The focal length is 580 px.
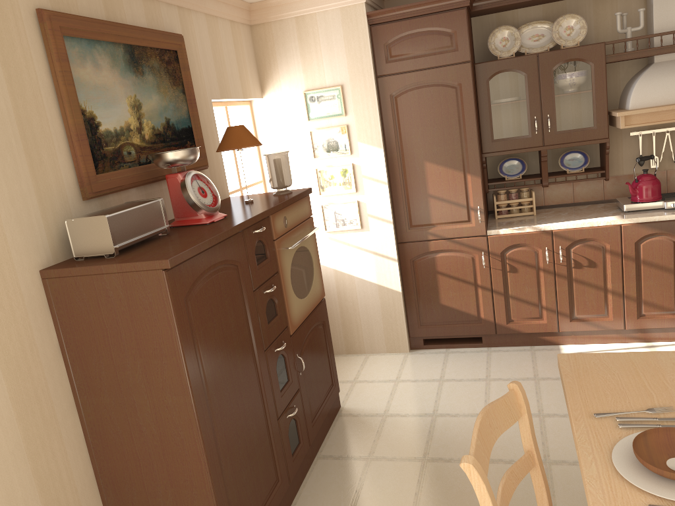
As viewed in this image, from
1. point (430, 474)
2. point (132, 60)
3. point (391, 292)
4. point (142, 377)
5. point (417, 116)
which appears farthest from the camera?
point (391, 292)

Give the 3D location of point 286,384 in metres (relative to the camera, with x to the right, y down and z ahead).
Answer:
(-0.24, 0.62, 2.76)

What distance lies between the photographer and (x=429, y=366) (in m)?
3.92

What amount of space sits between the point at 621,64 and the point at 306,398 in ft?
10.0

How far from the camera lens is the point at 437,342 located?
13.8 ft

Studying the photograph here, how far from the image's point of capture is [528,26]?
3922mm

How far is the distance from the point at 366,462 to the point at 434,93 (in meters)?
2.27

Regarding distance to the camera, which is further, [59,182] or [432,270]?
[432,270]

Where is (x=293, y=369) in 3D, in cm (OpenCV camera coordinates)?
(-21, 57, 284)

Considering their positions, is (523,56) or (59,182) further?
(523,56)

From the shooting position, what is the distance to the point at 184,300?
6.43ft

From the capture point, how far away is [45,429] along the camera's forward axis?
6.44ft

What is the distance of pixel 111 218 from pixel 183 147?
0.99 m

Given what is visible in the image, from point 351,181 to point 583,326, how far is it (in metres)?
1.82

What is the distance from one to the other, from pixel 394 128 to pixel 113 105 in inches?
76.9

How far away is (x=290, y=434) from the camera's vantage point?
9.08 ft

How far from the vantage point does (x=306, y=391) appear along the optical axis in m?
2.98

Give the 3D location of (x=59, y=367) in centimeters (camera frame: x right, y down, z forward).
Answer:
(-97, 40, 204)

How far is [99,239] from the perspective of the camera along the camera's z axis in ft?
6.61

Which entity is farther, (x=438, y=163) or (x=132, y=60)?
(x=438, y=163)

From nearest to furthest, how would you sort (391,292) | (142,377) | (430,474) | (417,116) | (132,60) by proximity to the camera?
1. (142,377)
2. (132,60)
3. (430,474)
4. (417,116)
5. (391,292)

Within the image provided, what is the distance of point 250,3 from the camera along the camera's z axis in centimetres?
379

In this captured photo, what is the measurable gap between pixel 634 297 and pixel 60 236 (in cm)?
333
